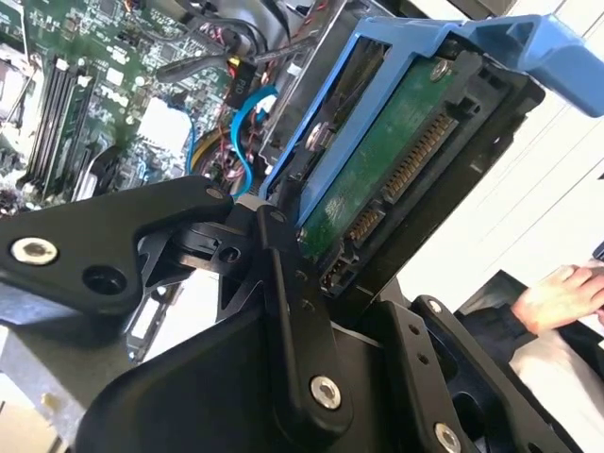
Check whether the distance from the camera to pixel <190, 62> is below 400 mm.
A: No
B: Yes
B
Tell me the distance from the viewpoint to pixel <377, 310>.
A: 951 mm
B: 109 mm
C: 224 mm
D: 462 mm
B
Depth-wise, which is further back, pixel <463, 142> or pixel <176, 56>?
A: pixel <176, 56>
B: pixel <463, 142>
A
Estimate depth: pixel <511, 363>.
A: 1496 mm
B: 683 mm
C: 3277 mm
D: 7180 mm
B
